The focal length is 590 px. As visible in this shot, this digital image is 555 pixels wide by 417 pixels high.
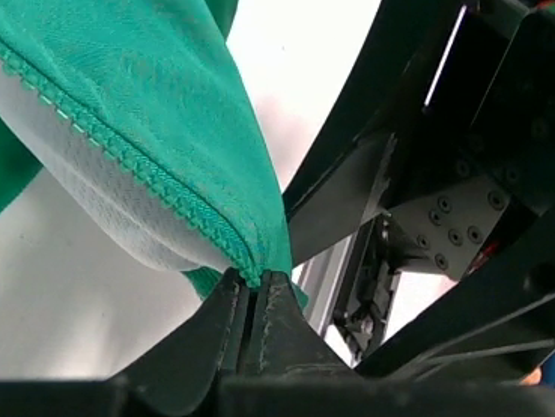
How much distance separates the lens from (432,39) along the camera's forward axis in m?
0.163

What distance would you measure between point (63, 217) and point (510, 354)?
0.526 ft

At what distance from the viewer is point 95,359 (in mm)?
233

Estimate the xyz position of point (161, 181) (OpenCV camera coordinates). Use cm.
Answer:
(-2.7, -0.6, 13.6)

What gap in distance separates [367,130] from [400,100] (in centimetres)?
1.3

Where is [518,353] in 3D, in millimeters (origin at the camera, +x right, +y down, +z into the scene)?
(74, 44, 179)

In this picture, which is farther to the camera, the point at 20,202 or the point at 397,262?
the point at 397,262

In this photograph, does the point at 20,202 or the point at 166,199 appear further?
the point at 20,202

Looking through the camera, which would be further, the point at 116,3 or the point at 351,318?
the point at 351,318

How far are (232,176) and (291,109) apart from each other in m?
0.219

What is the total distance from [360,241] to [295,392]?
421 millimetres

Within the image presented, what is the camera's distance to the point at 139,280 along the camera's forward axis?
25.3 cm

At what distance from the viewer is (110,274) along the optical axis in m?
0.239

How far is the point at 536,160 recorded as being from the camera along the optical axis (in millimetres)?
162

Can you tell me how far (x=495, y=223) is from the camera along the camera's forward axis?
18.4 centimetres

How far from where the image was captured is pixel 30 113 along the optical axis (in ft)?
0.488

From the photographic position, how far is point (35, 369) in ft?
0.685

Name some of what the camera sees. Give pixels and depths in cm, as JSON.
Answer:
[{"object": "zipper teeth", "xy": [36, 85], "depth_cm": 12.9}]
